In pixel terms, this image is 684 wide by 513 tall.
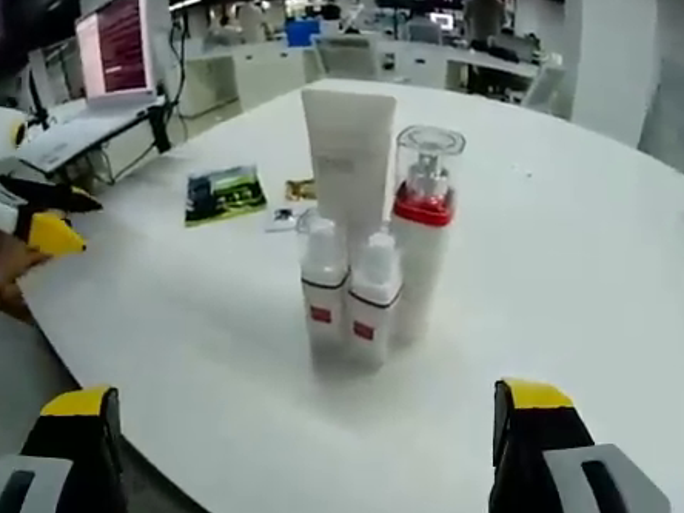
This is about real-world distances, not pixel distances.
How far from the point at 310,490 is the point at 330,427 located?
5.0cm

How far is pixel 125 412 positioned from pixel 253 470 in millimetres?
121

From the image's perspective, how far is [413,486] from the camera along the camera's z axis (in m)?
0.177

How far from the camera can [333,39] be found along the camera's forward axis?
175.2 centimetres

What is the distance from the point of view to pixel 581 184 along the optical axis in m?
0.496

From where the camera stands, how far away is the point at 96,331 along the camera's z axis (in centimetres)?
26.4

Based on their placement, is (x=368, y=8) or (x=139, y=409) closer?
(x=139, y=409)

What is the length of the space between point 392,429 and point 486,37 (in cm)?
441.2

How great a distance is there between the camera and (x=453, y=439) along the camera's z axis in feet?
0.659

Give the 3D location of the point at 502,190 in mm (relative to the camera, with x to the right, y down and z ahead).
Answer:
(256, -101, 464)

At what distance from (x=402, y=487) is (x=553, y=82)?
1.969 meters

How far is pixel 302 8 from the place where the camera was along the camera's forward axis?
433.2 centimetres

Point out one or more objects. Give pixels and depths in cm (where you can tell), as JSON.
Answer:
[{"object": "monitor", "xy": [116, 48], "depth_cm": 43.7}, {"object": "red collar", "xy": [424, 208], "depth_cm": 19.0}, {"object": "tall white tube", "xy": [348, 168], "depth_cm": 20.2}, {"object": "round white table", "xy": [589, 338]}]

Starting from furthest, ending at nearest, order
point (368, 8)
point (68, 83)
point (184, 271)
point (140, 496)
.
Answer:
point (368, 8) → point (68, 83) → point (184, 271) → point (140, 496)

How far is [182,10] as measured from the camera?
3.586 meters

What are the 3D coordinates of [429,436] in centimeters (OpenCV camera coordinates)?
(6.6, 12.9, 20.5)

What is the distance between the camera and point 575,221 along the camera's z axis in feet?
1.322

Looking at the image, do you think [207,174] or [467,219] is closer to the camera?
[467,219]
